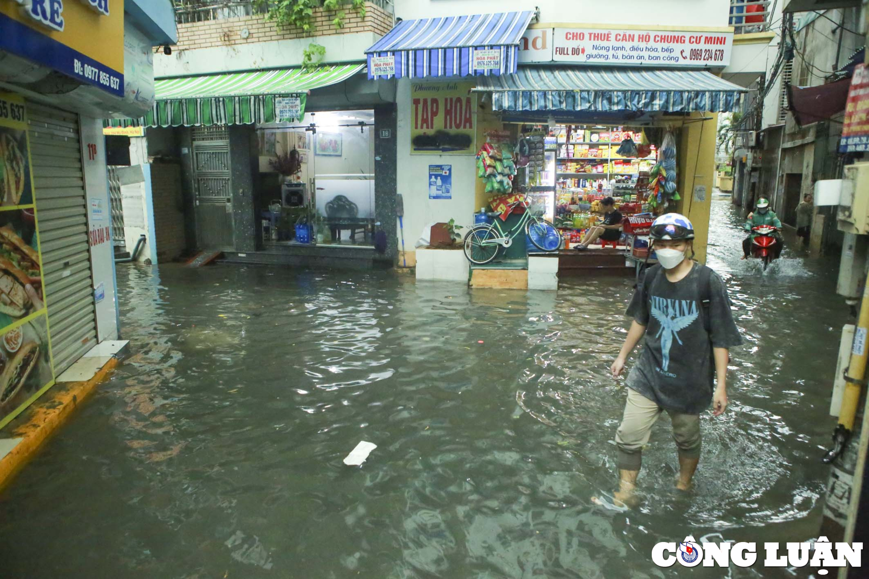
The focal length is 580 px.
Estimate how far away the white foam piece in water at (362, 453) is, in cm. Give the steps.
Edges: (370, 442), (348, 465)
Physical size ≈ 24.2 cm
Apparent size = √((370 − 348)² + (465 − 442)²) = 32 px
Depth = focal length × physical size ÷ apparent size = 580 × 24.2 ÷ 32 = 438.6 cm
